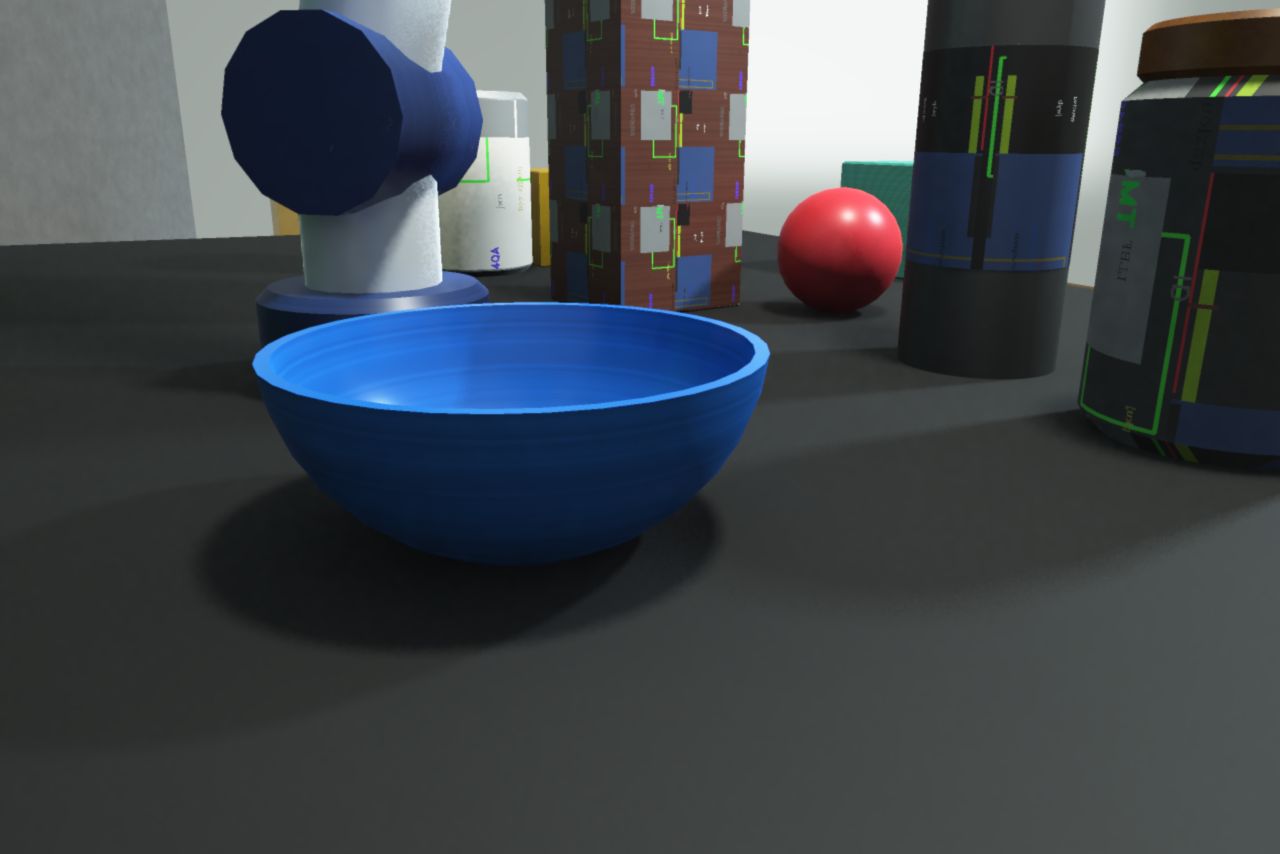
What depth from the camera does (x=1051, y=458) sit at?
0.871ft

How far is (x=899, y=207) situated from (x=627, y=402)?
1.546 ft

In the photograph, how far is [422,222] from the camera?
0.32 metres

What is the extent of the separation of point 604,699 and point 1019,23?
27.6cm

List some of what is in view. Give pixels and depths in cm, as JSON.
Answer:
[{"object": "bowl", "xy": [515, 456], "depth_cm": 16.0}]

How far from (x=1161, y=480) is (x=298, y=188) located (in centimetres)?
26.3

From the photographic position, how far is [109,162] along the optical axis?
4.26 m

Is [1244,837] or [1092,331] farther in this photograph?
[1092,331]

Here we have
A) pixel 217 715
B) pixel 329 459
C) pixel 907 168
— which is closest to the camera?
pixel 217 715

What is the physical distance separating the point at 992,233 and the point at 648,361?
160 millimetres

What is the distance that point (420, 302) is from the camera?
309mm

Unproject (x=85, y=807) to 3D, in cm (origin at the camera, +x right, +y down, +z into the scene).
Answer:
(-7.3, 5.0, 12.6)

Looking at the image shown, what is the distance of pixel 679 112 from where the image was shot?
0.45 metres

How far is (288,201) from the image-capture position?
0.30 metres

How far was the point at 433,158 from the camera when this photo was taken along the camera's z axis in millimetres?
313

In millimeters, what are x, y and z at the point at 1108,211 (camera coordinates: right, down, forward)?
(136, -62, 276)

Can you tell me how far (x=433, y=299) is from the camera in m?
0.31

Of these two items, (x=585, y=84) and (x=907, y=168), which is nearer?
(x=585, y=84)
